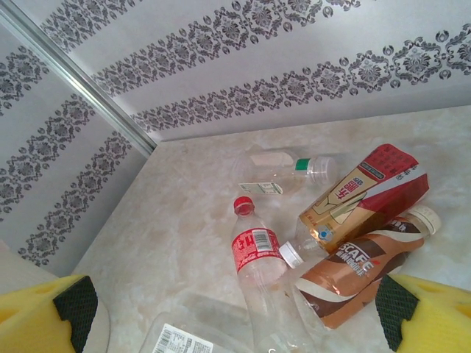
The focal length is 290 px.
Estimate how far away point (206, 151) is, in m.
0.667
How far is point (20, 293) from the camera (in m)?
0.077
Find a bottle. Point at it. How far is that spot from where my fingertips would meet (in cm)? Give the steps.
Where the fingertips would meet: pixel (237, 288), depth ≈ 9.3 cm
Bottle: pixel (278, 327), depth ≈ 31.9 cm
Ahead = object depth - fingertip depth = 31.9 - 9.3 = 22.6 cm
Right of the fingertips ≈ 4.7 cm
Down from the fingertips ≈ 12.9 cm
Total distance = √(ahead² + right² + down²) = √(22.6² + 4.7² + 12.9²) = 26.4 cm
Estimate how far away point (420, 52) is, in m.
0.374
